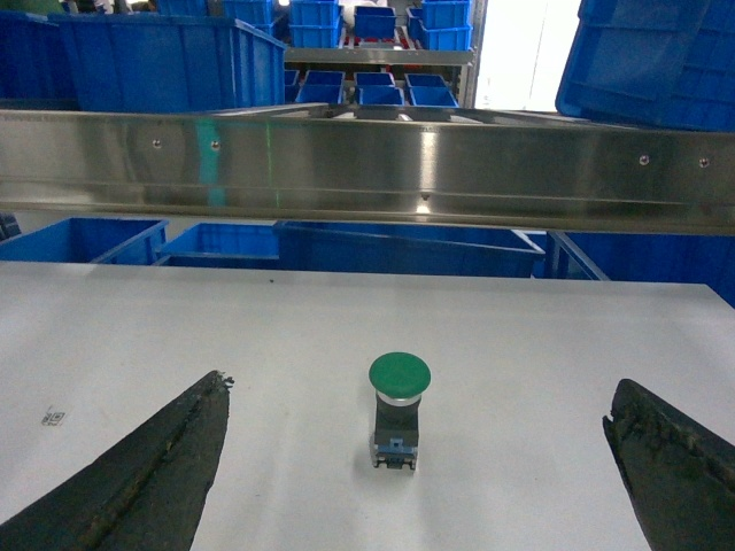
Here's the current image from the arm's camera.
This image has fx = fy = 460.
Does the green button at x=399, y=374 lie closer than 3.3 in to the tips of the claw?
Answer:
No.
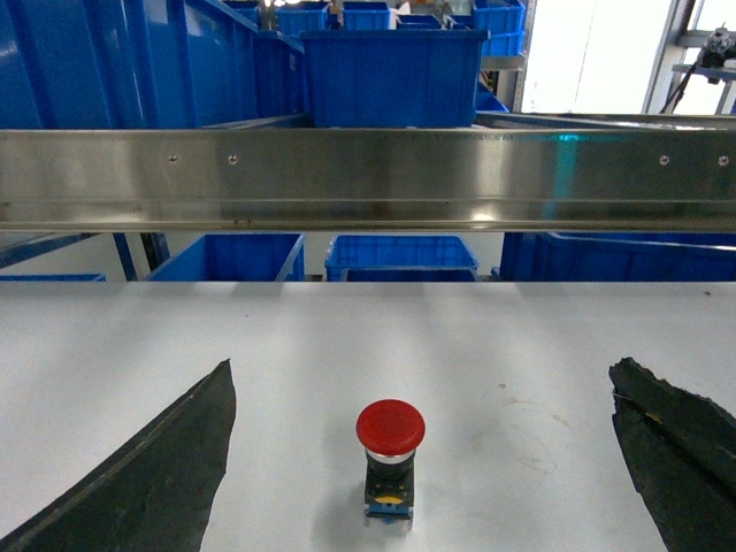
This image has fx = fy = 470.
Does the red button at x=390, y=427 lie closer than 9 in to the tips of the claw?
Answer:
Yes.
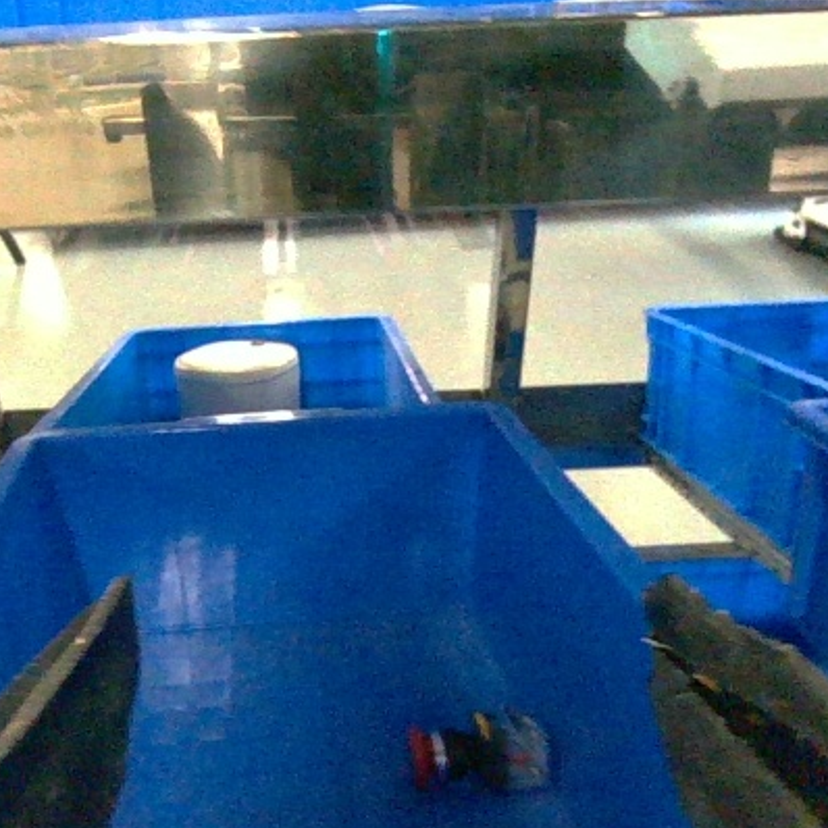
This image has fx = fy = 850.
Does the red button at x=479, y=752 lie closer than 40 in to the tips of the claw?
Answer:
Yes.
